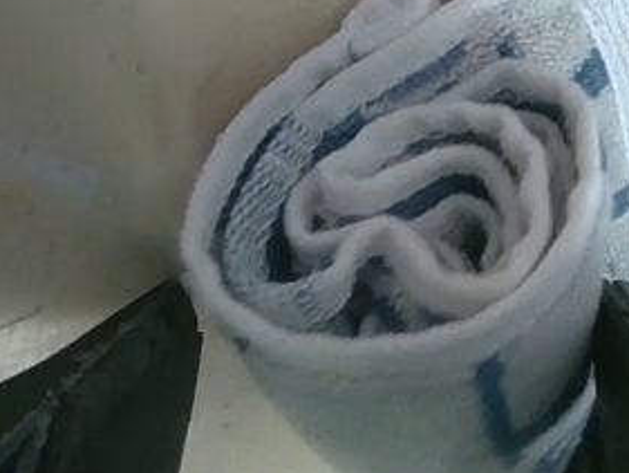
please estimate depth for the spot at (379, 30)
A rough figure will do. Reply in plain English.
Judging by eye, the spot at (379, 30) is 136 mm from the camera.
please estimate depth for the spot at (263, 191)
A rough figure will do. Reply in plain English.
Judging by eye, the spot at (263, 191) is 135 mm from the camera.
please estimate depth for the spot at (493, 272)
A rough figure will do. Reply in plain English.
Judging by eye, the spot at (493, 272) is 127 mm from the camera.
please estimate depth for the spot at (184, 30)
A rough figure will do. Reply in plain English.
Judging by eye, the spot at (184, 30) is 123 mm from the camera.
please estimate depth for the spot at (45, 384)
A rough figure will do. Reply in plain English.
Judging by eye, the spot at (45, 384) is 103 mm from the camera.
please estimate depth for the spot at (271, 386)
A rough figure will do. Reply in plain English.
Judging by eye, the spot at (271, 386) is 138 mm from the camera.
